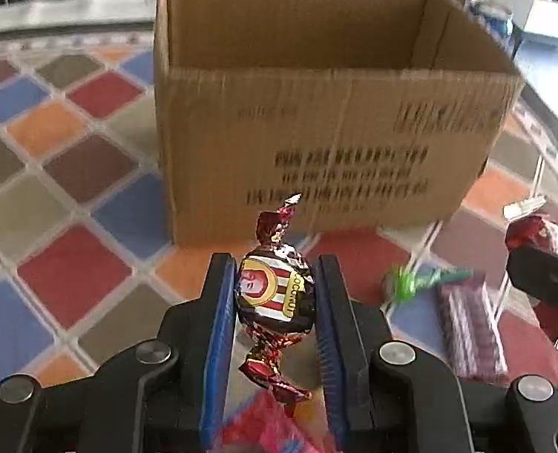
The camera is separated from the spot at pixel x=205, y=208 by 0.295m.
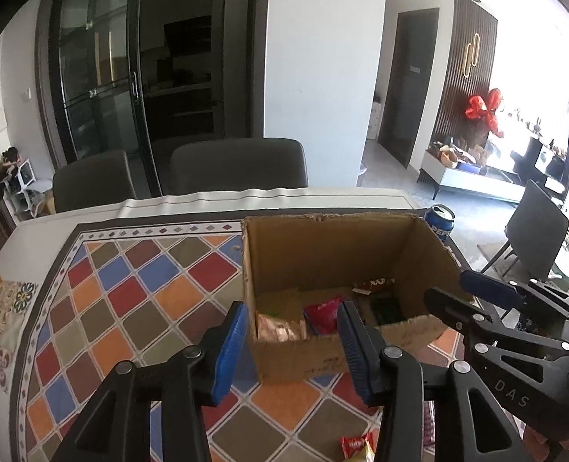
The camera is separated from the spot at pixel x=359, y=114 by 1.203m.
